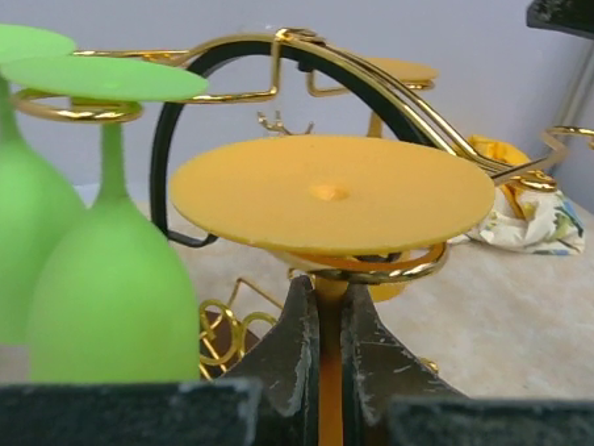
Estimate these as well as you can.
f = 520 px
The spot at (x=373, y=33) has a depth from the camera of 692 millimeters.
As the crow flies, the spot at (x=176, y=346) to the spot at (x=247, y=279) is 307 millimeters.
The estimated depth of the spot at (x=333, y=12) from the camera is 656 millimeters.
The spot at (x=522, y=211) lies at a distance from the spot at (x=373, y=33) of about 312 millimeters.
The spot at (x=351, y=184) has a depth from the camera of 120 millimeters.
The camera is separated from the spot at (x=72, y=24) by 560 millimeters.
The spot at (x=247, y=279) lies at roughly 547 millimeters from the camera.
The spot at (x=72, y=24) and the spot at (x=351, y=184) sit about 545 millimeters from each other.
